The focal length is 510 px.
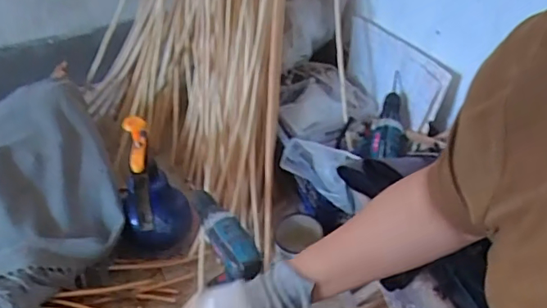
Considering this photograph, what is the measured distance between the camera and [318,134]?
1075mm

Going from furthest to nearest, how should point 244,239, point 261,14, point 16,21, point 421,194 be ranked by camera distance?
point 16,21, point 261,14, point 244,239, point 421,194

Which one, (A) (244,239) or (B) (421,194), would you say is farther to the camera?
(A) (244,239)

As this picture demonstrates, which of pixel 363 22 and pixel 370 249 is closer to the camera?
pixel 370 249

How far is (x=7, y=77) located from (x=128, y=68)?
0.938 feet

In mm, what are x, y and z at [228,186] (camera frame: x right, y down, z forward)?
(-92, 67, 1045)

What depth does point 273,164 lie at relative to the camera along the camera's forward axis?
3.488 feet

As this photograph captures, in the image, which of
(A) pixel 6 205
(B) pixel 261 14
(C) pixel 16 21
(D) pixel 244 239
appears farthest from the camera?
(C) pixel 16 21

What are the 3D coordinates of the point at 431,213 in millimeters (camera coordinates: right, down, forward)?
(160, 60, 510)

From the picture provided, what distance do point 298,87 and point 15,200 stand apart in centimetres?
63.0

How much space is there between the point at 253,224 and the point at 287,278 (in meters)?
0.549

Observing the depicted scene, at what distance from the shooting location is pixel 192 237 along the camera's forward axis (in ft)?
3.330

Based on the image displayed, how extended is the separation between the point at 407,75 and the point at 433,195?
1.847 feet

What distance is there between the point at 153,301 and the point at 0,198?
33.0 centimetres

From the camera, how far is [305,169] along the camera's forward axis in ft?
3.328

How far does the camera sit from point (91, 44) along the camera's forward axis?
48.94 inches

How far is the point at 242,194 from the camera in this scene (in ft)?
3.434

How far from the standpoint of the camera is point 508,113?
0.259 metres

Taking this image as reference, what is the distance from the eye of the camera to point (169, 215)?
3.066ft

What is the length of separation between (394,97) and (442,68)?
0.119 meters

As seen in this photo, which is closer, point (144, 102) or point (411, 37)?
point (411, 37)

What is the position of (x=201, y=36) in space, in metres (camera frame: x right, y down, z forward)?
(-0.156, -0.255, 1.100)

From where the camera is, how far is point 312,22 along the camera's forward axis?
108.3 centimetres
